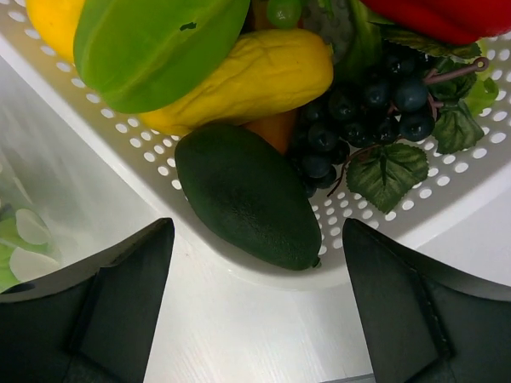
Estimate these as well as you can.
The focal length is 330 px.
### Which way, and how far, should the hand shift sideways to be centered on the white basket located at (467,179) (cm)? Round it. Number only. Positive means left.
-11

### Quick one: lateral offset from the jaws to the red pepper located at (456,8) (cm)? Round it. Number only. Use signs: + is left.
-9

### I need the approach-axis distance from the fingertips to the white basket located at (467,179). Answer in cm. Round it. Number only.
3

